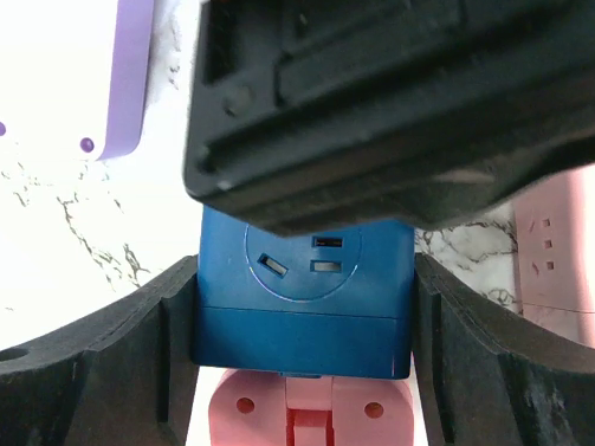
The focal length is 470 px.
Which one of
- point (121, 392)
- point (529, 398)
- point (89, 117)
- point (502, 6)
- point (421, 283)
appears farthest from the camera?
point (89, 117)

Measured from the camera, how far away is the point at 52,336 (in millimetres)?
88

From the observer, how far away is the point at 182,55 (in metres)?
0.207

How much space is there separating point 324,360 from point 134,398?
0.152 ft

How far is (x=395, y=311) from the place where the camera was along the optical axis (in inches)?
4.60

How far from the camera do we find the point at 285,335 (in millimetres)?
120

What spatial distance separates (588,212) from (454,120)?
0.094 metres

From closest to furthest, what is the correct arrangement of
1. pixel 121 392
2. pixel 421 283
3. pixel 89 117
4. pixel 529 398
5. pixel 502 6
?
pixel 502 6
pixel 529 398
pixel 121 392
pixel 421 283
pixel 89 117

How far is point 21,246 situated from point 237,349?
0.156 meters

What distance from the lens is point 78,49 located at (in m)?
0.175

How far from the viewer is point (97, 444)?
7.8 cm

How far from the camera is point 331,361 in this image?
0.386ft

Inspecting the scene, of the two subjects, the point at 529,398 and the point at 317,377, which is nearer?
the point at 529,398

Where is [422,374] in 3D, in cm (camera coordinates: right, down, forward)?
(3.5, 4.2, 12.7)

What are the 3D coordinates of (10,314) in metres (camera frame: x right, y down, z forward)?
(-0.135, 0.043, 0.227)

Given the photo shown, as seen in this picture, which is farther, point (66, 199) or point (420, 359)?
point (66, 199)

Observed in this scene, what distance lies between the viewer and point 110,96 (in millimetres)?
179

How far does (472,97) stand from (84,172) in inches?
8.38

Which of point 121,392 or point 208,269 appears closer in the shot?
point 121,392

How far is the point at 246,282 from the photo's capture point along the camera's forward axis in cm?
12.3

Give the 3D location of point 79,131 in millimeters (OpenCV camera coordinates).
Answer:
(-84, -35, 182)

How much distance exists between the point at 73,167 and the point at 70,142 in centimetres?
3.9

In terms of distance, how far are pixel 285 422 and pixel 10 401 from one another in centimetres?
9.3
